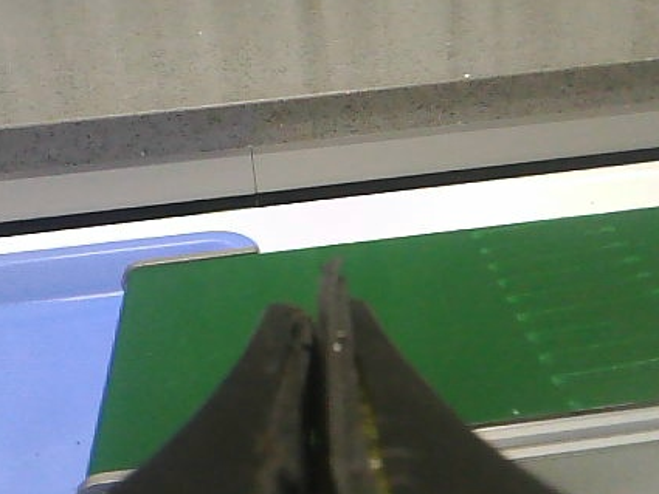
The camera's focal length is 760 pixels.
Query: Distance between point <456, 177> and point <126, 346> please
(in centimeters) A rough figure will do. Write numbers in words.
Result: Thirty-three centimetres
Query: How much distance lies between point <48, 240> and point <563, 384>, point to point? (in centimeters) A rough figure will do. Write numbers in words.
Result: Forty centimetres
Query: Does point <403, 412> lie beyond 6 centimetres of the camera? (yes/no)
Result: Yes
